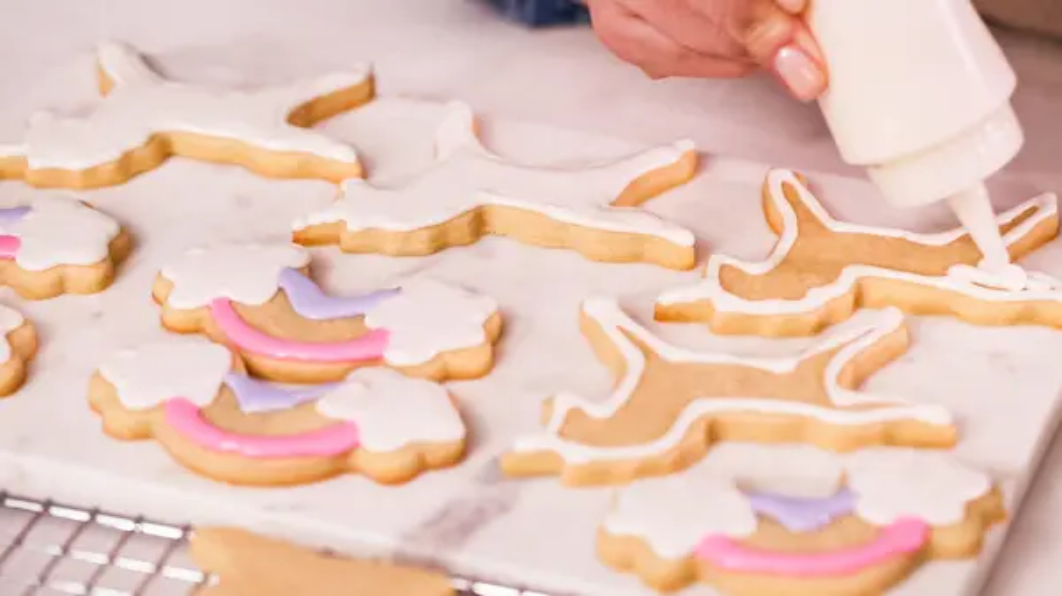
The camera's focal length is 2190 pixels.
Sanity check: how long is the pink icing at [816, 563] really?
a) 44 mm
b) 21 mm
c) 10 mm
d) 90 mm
a
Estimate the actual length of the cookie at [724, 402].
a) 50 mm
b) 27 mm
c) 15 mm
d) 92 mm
d
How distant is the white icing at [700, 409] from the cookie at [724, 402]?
6 mm.
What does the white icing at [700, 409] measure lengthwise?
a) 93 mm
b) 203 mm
a
